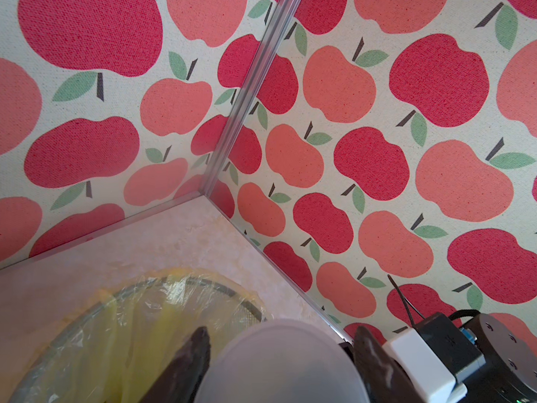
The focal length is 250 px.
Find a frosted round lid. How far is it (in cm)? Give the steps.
Pixel: (282, 376)
Edges: (206, 372), (357, 372)
Size in pixels = 357 − 206 = 151 px
Actual size ≈ 4.5 cm
Distance from the camera = focal length × actual size ÷ size in pixels = 250 × 4.5 ÷ 151 = 7.5 cm
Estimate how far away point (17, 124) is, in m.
0.339
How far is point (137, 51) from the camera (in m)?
0.414
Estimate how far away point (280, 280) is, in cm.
73.2
